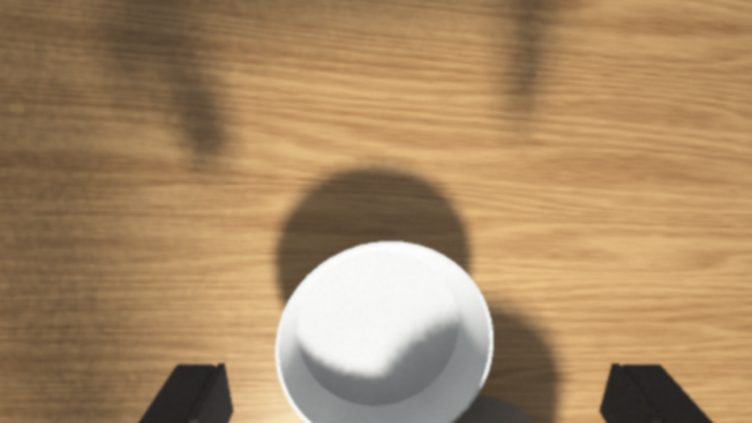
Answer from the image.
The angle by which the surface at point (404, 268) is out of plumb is 90 degrees.
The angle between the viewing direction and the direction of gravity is 8 degrees.
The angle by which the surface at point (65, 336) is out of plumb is 90 degrees.
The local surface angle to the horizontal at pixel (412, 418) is 75 degrees.
